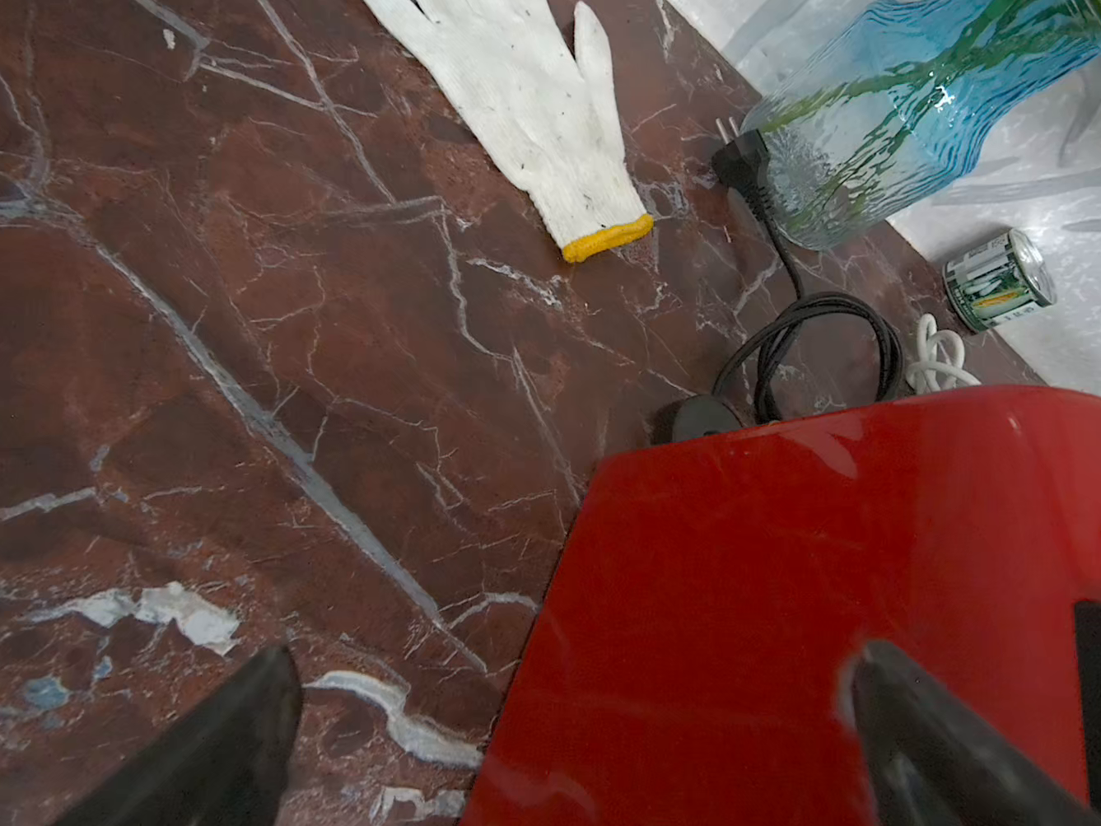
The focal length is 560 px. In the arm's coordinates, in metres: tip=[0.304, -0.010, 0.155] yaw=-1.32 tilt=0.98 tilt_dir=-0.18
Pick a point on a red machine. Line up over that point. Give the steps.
Red machine: at (991, 527)
Spot straight below the gripper: (373, 631)
Offset right in the picture ~ 0.095 m
Offset up in the picture ~ 0.025 m
Picture right, in the arm's axes = (cos(yaw), sin(yaw)) = (cos(-1.32), sin(-1.32)) = (0.248, -0.969)
Picture up, in the arm's axes = (-sin(yaw), cos(yaw)) = (0.969, 0.248)
Move = offset right * picture right + offset up * picture up = 0.095 * (0.248, -0.969) + 0.025 * (0.969, 0.248) = (0.048, -0.086) m
Target = tip + move = (0.304, -0.010) + (0.048, -0.086) = (0.352, -0.096) m
Length of the move = sqrt(0.048**2 + (-0.086)**2) = 0.098 m
Lined up to begin with (within 0.02 m)? 0.098 >= 0.02, so no
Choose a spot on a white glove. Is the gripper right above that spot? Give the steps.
White glove: at (536, 98)
Spot straight below the gripper: (373, 631)
Offset right in the picture ~ 0.053 m
Offset up in the picture ~ 0.261 m
Picture right, in the arm's axes = (cos(yaw), sin(yaw)) = (cos(-1.32), sin(-1.32)) = (0.248, -0.969)
Picture up, in the arm's axes = (-sin(yaw), cos(yaw)) = (0.969, 0.248)
Move = offset right * picture right + offset up * picture up = 0.053 * (0.248, -0.969) + 0.261 * (0.969, 0.248) = (0.266, 0.013) m
Target = tip + move = (0.304, -0.010) + (0.266, 0.013) = (0.570, 0.003) m
Length of the move = sqrt(0.266**2 + 0.013**2) = 0.266 m
Lined up (within 0.02 m)? 0.266 >= 0.02, so no
